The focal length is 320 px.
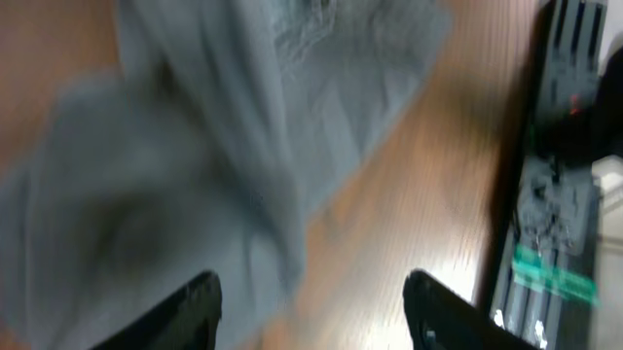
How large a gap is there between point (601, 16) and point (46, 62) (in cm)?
63.9

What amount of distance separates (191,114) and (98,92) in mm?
107

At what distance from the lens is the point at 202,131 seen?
33.8 centimetres

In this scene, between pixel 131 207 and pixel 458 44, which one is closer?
pixel 131 207

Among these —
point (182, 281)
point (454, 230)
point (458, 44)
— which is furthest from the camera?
point (458, 44)

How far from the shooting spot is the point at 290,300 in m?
0.31

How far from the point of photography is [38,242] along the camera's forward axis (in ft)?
1.01

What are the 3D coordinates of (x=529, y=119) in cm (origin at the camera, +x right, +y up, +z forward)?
(23.2, 6.1, 33.8)

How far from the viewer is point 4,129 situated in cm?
33.2

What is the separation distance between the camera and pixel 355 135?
345 millimetres

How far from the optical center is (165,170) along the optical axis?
329 millimetres

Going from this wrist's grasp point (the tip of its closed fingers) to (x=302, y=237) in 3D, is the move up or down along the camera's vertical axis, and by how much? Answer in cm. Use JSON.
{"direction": "down", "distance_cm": 2.9}

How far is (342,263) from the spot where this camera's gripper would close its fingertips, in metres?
0.23

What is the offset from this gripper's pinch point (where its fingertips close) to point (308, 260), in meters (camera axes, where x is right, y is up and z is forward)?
(-0.005, -0.051, 0.222)

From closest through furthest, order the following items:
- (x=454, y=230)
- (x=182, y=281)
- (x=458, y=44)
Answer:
(x=182, y=281), (x=454, y=230), (x=458, y=44)

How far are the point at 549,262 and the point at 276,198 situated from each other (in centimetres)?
27.4

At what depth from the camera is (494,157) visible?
0.34 metres

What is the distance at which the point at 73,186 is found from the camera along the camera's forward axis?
322mm

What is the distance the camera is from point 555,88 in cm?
33.9

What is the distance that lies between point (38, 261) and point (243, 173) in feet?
0.71

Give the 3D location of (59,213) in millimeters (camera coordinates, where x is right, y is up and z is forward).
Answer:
(-257, -38, 316)

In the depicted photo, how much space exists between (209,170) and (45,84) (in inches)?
8.31

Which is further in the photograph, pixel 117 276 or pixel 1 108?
pixel 1 108

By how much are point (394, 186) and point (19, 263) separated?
0.38 m

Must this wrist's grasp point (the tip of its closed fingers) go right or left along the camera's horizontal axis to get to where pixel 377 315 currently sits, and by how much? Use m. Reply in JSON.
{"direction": "right", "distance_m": 0.063}

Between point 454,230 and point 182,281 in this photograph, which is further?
point 454,230

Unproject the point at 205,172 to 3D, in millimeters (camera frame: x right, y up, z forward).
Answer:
(-113, 3, 329)
